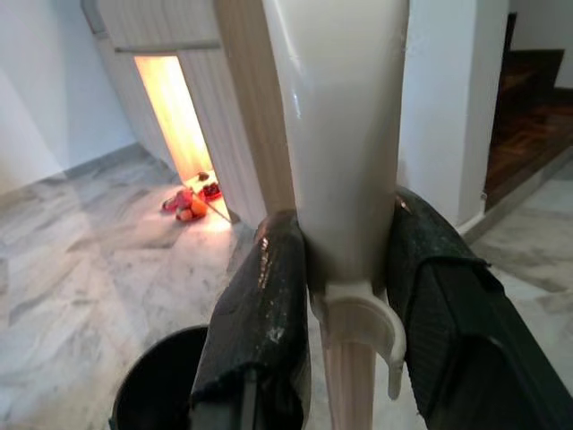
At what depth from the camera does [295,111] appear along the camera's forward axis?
0.222ft

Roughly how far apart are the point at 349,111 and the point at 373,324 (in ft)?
0.140

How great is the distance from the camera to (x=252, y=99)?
1.078 meters

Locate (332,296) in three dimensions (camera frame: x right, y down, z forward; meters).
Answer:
(0.010, 0.018, 0.077)

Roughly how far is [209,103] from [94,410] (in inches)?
38.81

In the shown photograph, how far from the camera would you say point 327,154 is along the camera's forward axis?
67 millimetres

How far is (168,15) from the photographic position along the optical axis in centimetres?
117.4

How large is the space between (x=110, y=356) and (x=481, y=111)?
1337mm

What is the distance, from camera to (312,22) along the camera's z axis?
0.204 ft

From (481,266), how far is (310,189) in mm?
34

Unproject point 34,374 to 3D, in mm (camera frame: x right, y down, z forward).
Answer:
(-800, 521, 1148)

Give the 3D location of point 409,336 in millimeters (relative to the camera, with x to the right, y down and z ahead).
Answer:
(23, 23, 67)

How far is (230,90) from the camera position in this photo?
1.063 metres

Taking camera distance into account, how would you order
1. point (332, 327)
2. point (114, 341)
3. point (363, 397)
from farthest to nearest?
point (114, 341) > point (363, 397) > point (332, 327)

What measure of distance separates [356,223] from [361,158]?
0.014 meters

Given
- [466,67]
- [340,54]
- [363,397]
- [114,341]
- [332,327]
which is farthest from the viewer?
[114,341]

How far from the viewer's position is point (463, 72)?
951 millimetres

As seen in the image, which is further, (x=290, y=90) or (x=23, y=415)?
(x=23, y=415)

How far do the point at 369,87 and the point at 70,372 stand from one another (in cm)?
137.4

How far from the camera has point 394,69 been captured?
6.4 cm

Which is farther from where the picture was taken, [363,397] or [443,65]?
[443,65]

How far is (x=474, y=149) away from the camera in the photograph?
1063 millimetres

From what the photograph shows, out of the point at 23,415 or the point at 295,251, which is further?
the point at 23,415
